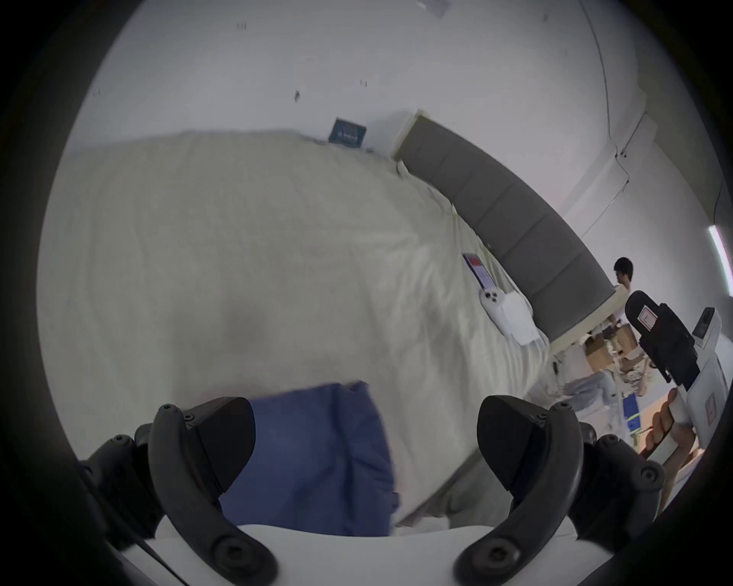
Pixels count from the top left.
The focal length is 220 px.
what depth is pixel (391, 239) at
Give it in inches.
It's about 18.9in away.

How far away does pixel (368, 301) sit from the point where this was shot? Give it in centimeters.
Roughly 35.1cm.

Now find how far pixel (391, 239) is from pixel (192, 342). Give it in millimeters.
I'd say 424mm.

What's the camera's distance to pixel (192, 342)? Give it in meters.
Pixel (192, 342) sits about 0.194m away.

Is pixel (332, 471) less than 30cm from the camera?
Yes

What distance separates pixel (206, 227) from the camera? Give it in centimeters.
About 28.5cm.

